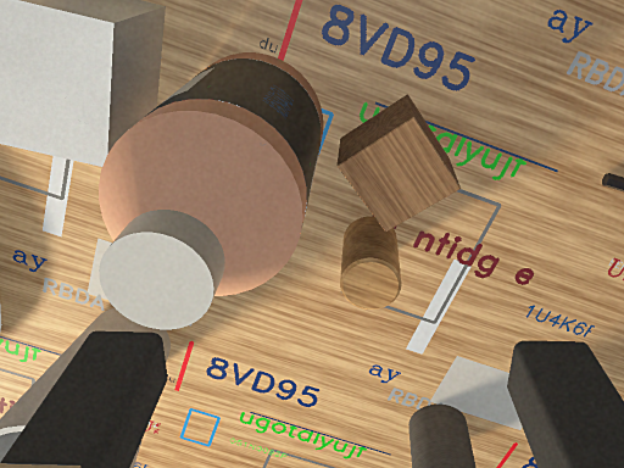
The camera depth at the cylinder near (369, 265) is 25.1 centimeters.
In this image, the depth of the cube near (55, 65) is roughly 20.8 centimeters.
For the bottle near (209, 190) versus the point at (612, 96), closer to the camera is the bottle near (209, 190).
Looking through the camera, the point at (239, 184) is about 16.4 centimeters away.
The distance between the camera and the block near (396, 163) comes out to 23.4 centimeters.
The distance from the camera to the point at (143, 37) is 23.1 centimeters.
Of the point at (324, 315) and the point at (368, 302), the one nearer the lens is the point at (368, 302).
